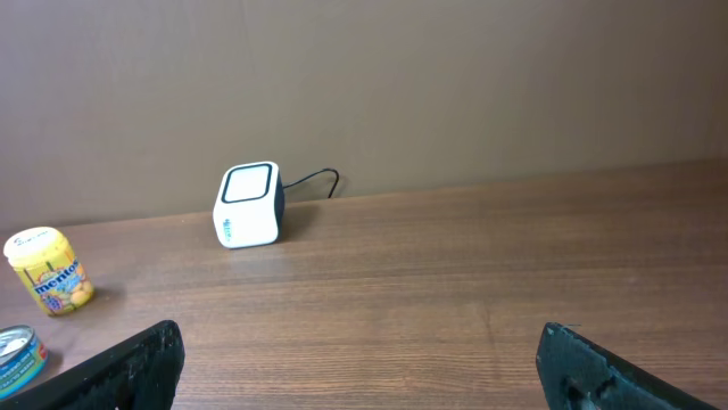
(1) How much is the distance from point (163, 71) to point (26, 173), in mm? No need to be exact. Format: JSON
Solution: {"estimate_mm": 373}
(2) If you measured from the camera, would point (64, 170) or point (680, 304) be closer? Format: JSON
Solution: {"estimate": "point (680, 304)"}
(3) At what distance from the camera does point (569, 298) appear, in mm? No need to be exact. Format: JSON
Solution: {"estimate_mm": 351}
